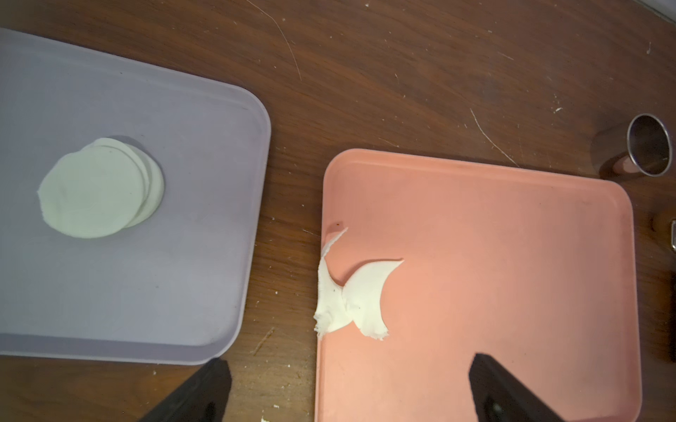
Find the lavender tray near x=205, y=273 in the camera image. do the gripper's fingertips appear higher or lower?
Lower
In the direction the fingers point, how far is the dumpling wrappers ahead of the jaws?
4.6 inches
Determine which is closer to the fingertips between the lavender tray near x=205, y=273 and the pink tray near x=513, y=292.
The lavender tray
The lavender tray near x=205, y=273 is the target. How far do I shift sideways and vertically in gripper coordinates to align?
4.5 inches to the left / 1.5 inches down
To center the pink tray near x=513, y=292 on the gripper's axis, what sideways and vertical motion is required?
7.8 inches to the right / 3.8 inches down
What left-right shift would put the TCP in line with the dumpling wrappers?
7.5 inches to the left
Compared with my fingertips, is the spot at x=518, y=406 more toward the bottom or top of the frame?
Bottom
